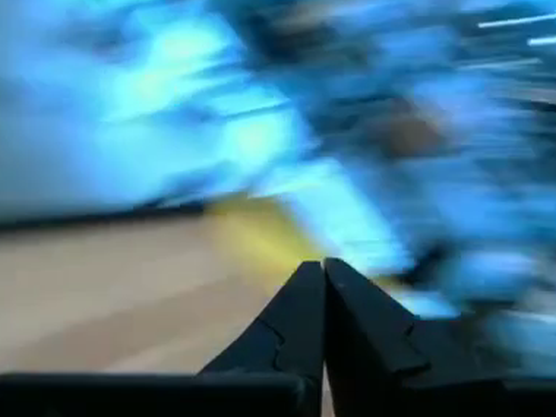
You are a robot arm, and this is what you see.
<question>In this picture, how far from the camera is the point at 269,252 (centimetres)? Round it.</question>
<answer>Roughly 58 cm.</answer>
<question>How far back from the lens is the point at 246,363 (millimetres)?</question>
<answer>Looks like 61 mm.</answer>
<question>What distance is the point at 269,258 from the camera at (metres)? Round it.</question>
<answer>That's 0.58 m.</answer>
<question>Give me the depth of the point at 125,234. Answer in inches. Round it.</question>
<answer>It's 18 in away.</answer>
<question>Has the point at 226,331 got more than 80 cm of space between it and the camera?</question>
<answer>No</answer>
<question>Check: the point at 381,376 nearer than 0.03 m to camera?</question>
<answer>No</answer>
